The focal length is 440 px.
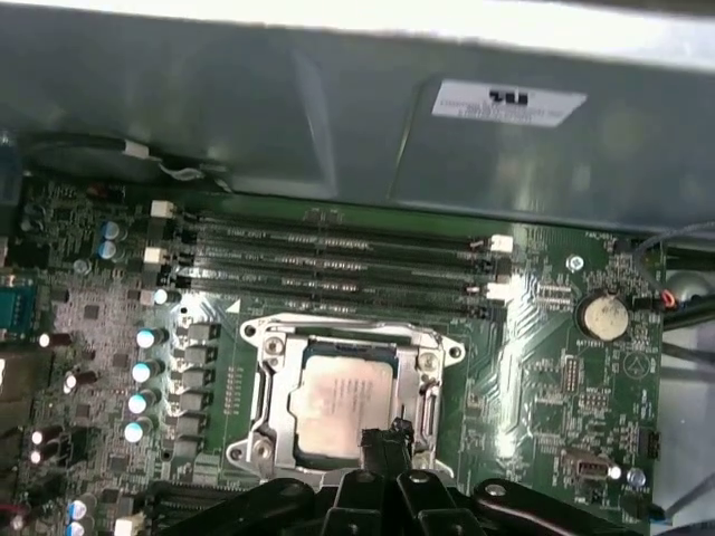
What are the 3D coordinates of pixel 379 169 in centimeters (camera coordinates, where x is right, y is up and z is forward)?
(0.8, 3.8, 15.8)

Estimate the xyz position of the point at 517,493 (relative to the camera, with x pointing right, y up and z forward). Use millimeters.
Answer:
(39, -53, 107)

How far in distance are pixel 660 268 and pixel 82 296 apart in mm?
273

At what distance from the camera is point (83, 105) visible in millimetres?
129

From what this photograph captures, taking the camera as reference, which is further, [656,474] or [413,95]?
[656,474]

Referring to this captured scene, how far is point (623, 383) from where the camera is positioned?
0.204 metres

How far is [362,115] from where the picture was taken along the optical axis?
114 millimetres

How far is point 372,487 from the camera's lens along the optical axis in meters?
0.101

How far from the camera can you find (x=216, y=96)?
0.114m

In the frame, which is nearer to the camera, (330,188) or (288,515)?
(288,515)

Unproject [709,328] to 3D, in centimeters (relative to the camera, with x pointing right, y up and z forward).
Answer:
(18.0, -2.8, 22.3)

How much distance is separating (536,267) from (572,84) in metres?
0.133

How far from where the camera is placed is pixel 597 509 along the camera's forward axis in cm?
20.1

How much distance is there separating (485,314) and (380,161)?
86 mm

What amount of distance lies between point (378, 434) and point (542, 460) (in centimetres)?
10.2

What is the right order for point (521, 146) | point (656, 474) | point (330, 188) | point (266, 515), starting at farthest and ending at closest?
point (656, 474), point (330, 188), point (521, 146), point (266, 515)

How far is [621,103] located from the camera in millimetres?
93

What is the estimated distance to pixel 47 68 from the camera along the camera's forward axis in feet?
0.347

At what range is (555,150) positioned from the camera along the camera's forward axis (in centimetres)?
12.3

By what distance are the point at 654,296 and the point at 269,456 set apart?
19.1 cm

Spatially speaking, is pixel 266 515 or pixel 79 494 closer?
pixel 266 515

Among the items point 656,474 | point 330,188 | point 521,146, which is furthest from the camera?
point 656,474

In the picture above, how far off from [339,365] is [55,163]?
0.139 m
